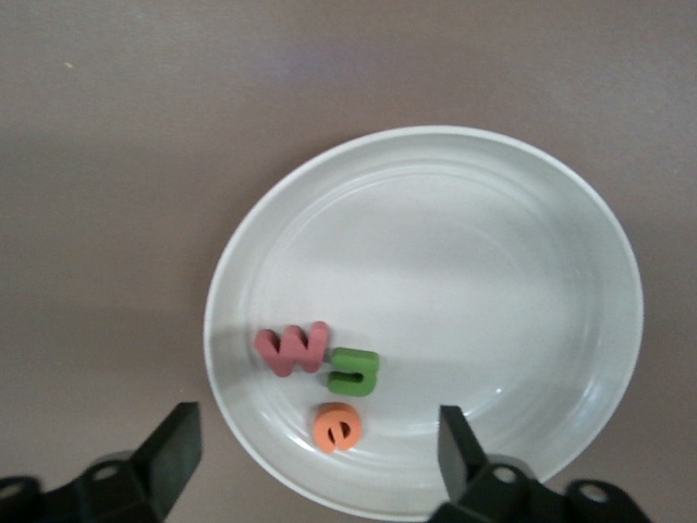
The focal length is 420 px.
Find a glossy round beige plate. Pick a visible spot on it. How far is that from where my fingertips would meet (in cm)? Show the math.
Where the fingertips would meet: pixel (323, 416), depth ≈ 16.4 cm
Glossy round beige plate: pixel (490, 217), depth ≈ 19.4 cm
Forward = object depth - fingertip depth = 19.4 - 16.4 = 3.0 cm
Right of the fingertips ≈ 7.5 cm
Down from the fingertips ≈ -8.1 cm
Distance = √(forward² + right² + down²) = √(3.0² + 7.5² + (-8.1)²) = 11.4 cm
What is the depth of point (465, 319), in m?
0.211
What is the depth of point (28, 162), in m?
0.187
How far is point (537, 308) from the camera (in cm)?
20.9
